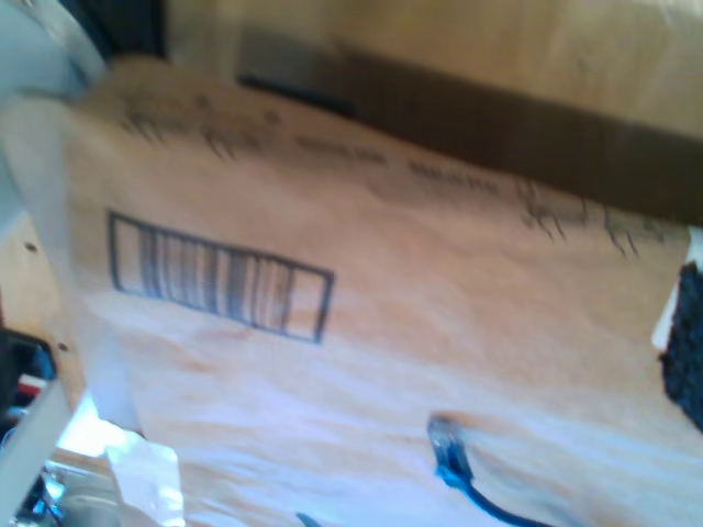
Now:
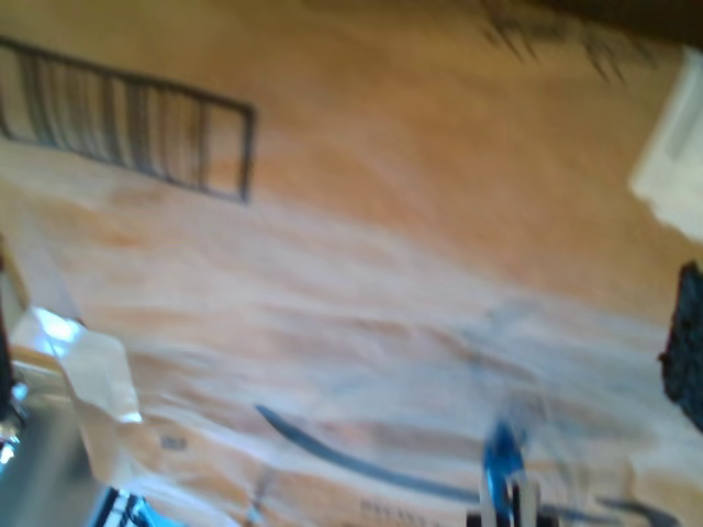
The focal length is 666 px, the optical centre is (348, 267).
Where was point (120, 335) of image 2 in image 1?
[176, 446]
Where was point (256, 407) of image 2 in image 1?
[297, 515]
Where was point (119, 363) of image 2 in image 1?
[170, 472]
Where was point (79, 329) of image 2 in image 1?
[136, 439]
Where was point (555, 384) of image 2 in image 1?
[588, 495]
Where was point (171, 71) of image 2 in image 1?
[269, 246]
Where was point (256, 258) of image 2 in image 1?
[318, 383]
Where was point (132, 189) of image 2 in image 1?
[218, 329]
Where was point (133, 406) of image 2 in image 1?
[178, 512]
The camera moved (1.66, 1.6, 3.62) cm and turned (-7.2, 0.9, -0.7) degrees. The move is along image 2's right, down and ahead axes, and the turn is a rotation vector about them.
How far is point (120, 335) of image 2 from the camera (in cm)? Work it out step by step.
Match in image 1: (176, 446)
Lens distortion: small
Without the rotation = (176, 446) rotated by (7.2, -0.9, 0.7) degrees = (168, 357)
Parallax in x = 168 - 120 = 48 px
Pixels from centre = 168 - 348 = -180 px
Depth = (focal length × move right - pixels from centre × move ahead) / parallax = (666 × 1.66 - (-180) × 3.62) / 48 = (1105.56 - (-651.6)) / 48 = 1757.16 / 48 = 36.6 cm
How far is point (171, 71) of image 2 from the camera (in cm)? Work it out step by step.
Match in image 1: (269, 246)
Lens distortion: small
Without the rotation = (269, 246) rotated by (7.2, -0.9, 0.7) degrees = (258, 160)
Parallax in y = 160 - 71 = 89 px
Pixels from centre = 160 - 267 = -107 px
Depth = (focal length × move down - pixels from centre × move ahead) / parallax = (666 × 1.6 - (-107) × 3.62) / 89 = (1065.6 - (-387.34)) / 89 = 1452.94 / 89 = 16.3 cm
